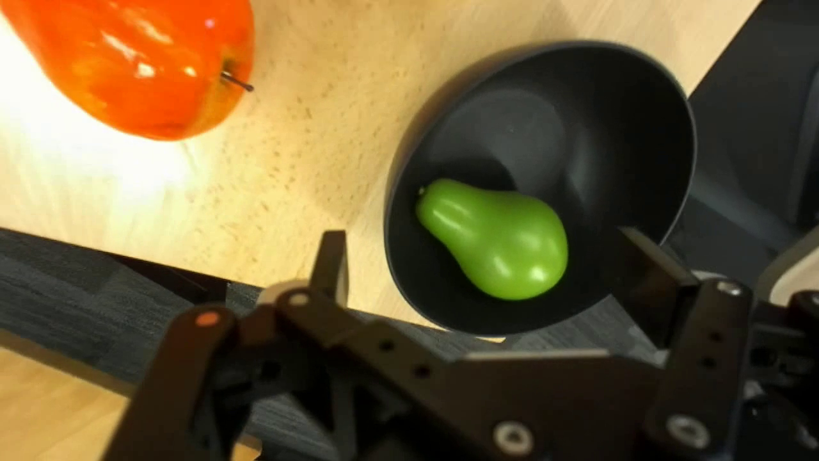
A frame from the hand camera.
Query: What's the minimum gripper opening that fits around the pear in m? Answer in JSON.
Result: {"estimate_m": 0.083}
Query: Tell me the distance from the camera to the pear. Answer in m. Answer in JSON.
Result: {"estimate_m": 0.261}
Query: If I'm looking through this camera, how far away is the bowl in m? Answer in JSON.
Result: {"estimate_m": 0.268}
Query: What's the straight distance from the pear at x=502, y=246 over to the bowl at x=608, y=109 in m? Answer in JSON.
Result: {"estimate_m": 0.100}
